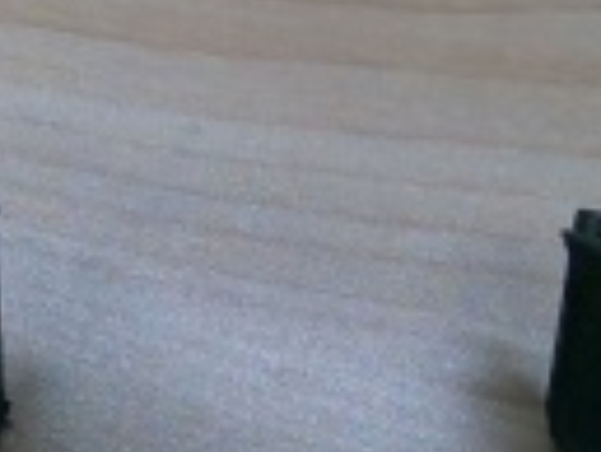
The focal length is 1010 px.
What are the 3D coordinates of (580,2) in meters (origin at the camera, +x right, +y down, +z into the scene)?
(0.037, -0.030, 0.141)

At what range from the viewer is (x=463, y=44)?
0.443 ft

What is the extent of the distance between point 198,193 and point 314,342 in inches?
0.90

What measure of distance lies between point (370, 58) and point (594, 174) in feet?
0.102

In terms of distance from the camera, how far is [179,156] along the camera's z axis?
12.2 cm

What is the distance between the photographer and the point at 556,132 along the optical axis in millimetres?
129

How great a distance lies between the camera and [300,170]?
123 mm

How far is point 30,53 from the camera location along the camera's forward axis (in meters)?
0.128

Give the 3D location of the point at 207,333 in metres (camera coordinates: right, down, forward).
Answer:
(-0.010, 0.012, 0.111)

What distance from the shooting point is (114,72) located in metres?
0.127

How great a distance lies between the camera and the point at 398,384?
0.361 ft

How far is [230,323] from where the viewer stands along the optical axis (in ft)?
0.366

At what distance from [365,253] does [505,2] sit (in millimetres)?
44

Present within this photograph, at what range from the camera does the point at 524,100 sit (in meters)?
0.132

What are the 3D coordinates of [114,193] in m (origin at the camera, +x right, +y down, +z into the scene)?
(-0.022, -0.004, 0.118)

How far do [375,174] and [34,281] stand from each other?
4.2 centimetres

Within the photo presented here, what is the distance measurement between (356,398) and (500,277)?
23mm
